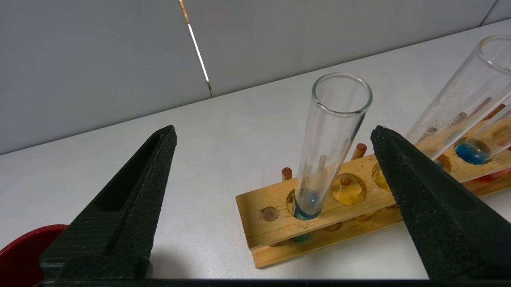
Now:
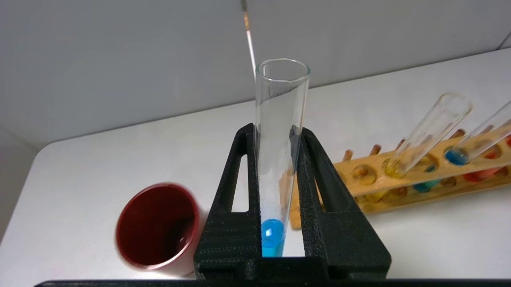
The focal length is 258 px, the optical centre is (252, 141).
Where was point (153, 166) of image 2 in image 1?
[72, 194]
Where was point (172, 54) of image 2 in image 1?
[82, 41]
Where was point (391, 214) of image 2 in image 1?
[385, 234]
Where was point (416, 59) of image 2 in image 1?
[393, 41]
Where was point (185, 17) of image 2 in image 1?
out of view
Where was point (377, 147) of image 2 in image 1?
[362, 147]
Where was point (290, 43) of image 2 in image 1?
[240, 23]
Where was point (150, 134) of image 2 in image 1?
[73, 151]
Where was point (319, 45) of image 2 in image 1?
[278, 25]
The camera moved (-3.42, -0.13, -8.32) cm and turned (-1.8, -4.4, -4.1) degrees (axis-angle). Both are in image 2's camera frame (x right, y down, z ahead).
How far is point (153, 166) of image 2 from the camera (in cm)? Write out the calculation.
Match in image 1: (72, 194)
Lens distortion: small
With the camera's turn undone = (72, 194) rotated by (1.8, 4.4, 4.1) degrees = (98, 172)
Parallax in x = 98 - 153 = -55 px
Pixels from centre = 98 - 252 = -154 px
Depth = (focal length * move right - pixels from centre * move ahead) / parallax = (258 * (-3.42) - (-154) * (-8.32)) / (-55) = (-882.36 - 1281.28) / (-55) = -2163.64 / (-55) = 39.3 cm
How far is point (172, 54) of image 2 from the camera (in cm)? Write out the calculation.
Match in image 1: (82, 41)
Lens distortion: small
With the camera's turn undone = (82, 41) rotated by (1.8, 4.4, 4.1) degrees = (115, 25)
Parallax in x = 115 - 172 = -57 px
Pixels from centre = 115 - 252 = -137 px
Depth = (focal length * move right - pixels from centre * move ahead) / parallax = (258 * (-3.42) - (-137) * (-8.32)) / (-57) = (-882.36 - 1139.84) / (-57) = -2022.2 / (-57) = 35.5 cm
